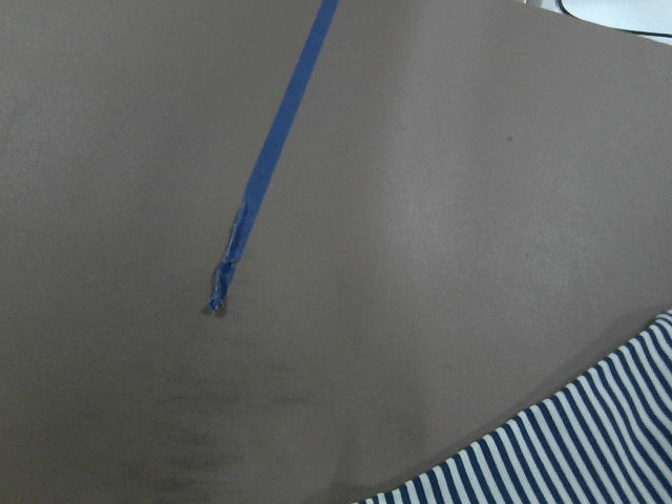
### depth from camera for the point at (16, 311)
0.203 metres.

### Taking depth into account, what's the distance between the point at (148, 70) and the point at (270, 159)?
0.087 metres.

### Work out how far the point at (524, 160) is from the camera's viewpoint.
0.265 metres.

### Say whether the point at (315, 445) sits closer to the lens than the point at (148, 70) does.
Yes.

